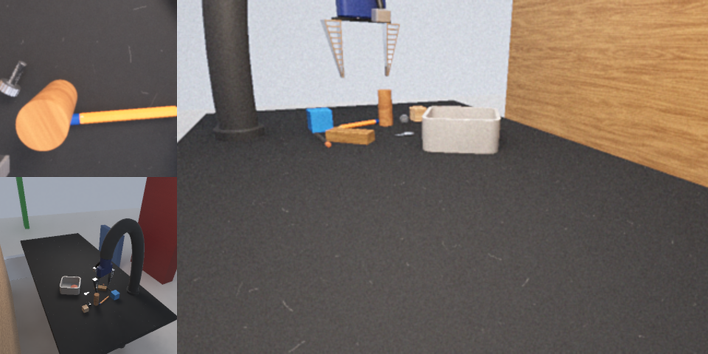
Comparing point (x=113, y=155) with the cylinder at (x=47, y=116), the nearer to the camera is the cylinder at (x=47, y=116).
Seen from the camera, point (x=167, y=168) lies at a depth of 9.1 inches.
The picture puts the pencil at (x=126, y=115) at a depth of 8.4 inches.
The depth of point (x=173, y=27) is 8.1 inches.
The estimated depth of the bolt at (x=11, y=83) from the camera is 8.1 inches.
